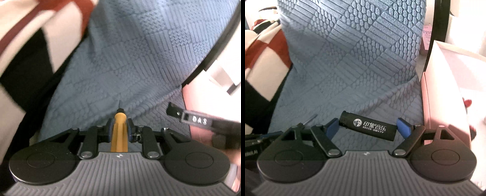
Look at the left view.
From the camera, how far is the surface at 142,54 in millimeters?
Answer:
287 mm
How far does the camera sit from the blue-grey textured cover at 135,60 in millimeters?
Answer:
297 mm
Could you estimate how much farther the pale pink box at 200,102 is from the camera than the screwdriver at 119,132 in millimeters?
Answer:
146 mm
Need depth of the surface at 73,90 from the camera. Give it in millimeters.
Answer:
202 mm
